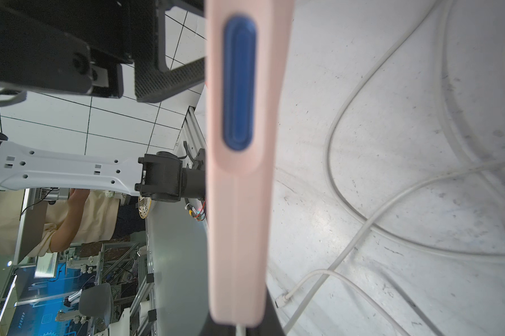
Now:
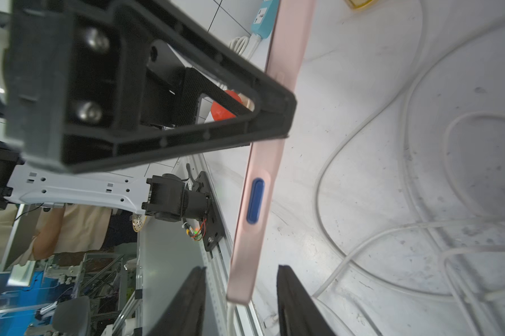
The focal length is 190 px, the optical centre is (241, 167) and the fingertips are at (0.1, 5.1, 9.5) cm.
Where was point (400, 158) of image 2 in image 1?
[436, 91]
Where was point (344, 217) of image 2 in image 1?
[362, 175]
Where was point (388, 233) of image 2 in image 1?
[422, 185]
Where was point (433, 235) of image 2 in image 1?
[490, 179]
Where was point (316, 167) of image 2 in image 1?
[326, 122]
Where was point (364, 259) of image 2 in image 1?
[390, 221]
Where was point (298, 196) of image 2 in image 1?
[306, 158]
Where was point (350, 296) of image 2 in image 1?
[373, 265]
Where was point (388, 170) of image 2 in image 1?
[420, 109]
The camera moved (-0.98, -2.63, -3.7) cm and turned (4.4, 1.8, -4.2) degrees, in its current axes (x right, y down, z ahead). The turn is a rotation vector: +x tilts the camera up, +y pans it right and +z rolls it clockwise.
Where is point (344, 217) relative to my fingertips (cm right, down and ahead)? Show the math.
Match in image 1: (362, 175)
Lens distortion: small, but non-square pixels can throw off triangulation
Estimated depth: about 23.5 cm
Right of the camera: about 12.8 cm
Down from the camera: about 5.8 cm
From the fingertips = (right, down, depth) - fingertips = (12.8, 5.8, 23.5) - (0.1, 5.1, 9.5) = (12.7, 0.7, 14.0) cm
Between the fingers? no
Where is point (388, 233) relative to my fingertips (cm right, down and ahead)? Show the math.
Match in image 1: (422, 185)
Lens distortion: small
Corrected for the turn = (422, 185) rotated by (-4.4, -1.8, 4.2) degrees = (411, 212)
Disparity in x = 411 - 388 = 23 px
Pixels from centre = 411 - 241 = 170 px
Depth = (focal length * move right - pixels from centre * move ahead) / disparity = (190 * (-0.98) - 170 * (-3.7)) / 23 = (-186.2 - (-629)) / 23 = 442.8 / 23 = 19.3 cm
Right of the camera: about 15.0 cm
Down from the camera: about 6.2 cm
From the fingertips = (right, down, depth) - fingertips = (15.0, 6.2, 19.3) - (0.1, 5.1, 9.5) = (14.9, 1.1, 9.8) cm
Between the fingers? no
